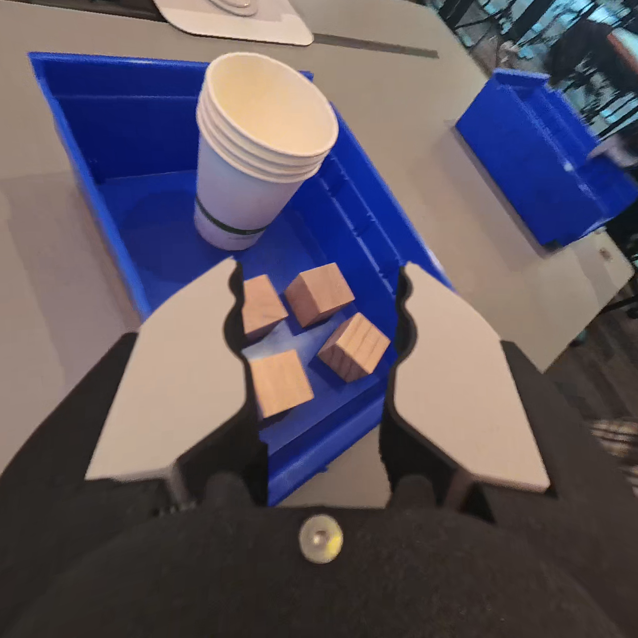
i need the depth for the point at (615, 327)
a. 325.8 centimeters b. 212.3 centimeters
b.
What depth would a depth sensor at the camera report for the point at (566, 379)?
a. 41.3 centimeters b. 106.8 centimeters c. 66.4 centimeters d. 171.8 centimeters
d.
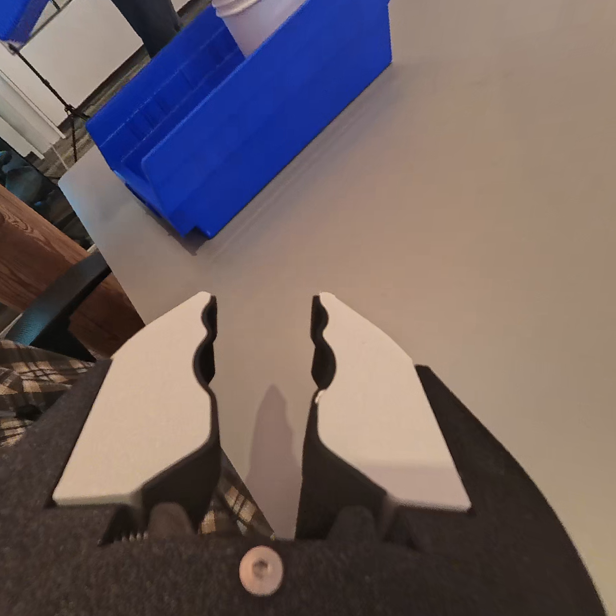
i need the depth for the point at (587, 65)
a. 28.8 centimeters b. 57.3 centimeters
a.
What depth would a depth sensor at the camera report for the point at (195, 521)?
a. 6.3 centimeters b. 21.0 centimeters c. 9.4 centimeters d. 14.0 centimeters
b.
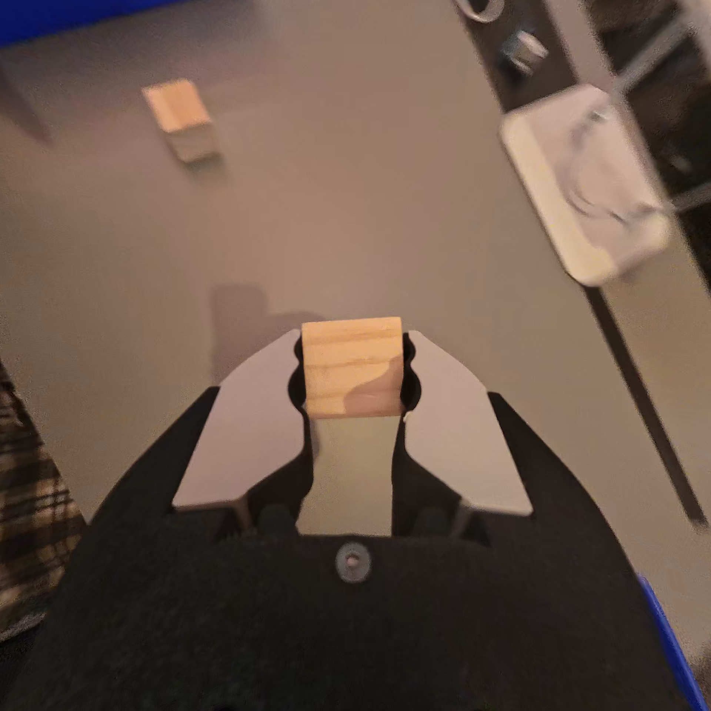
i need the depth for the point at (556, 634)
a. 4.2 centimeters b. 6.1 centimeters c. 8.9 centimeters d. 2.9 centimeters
a.
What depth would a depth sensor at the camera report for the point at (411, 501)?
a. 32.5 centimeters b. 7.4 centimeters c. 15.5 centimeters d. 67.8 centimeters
b.
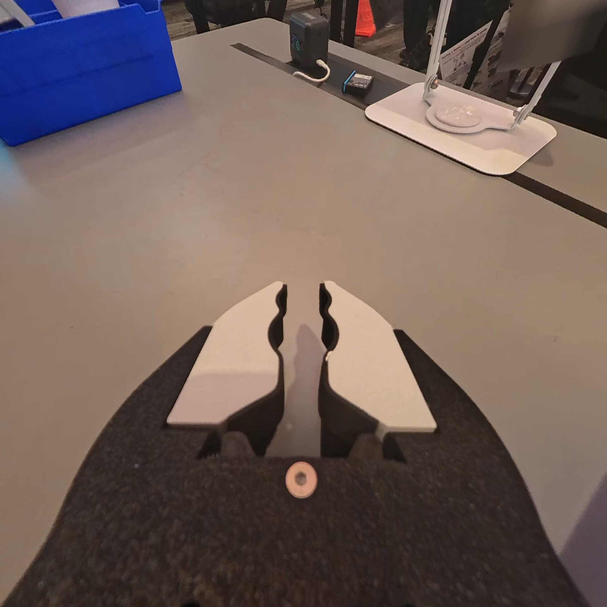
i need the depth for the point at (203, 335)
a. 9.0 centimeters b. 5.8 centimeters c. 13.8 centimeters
a.
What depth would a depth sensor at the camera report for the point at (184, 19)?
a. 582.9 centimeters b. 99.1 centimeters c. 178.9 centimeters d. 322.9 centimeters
d.
